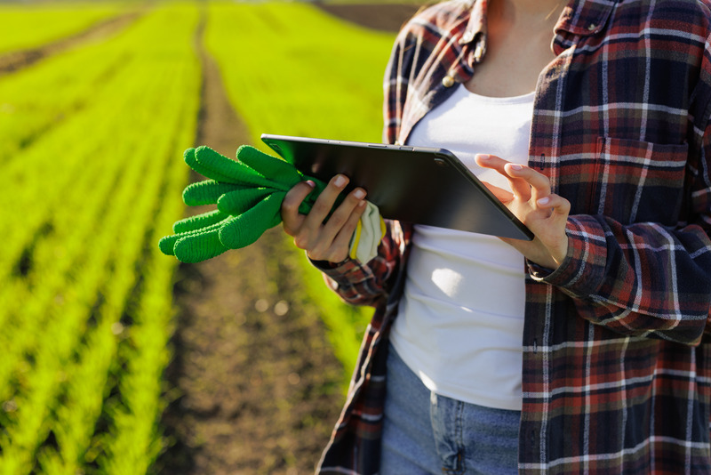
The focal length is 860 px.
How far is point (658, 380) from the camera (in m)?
0.928
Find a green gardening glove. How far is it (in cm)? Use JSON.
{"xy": [234, 202], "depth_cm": 82.8}
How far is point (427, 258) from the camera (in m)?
0.963
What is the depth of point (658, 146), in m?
0.824
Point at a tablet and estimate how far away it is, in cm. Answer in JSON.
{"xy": [405, 181], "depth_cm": 81.6}
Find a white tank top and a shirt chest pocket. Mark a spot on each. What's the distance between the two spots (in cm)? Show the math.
White tank top: pixel (467, 267), depth ~ 90.9 cm
Shirt chest pocket: pixel (638, 181), depth ~ 84.1 cm
Gap across the image ~ 18.0 cm
Depth gap = 90.9 - 84.1 = 6.8 cm
Distance = sqrt(gap across the image**2 + depth gap**2) = sqrt(18.0**2 + 6.8**2) = 19.2 cm
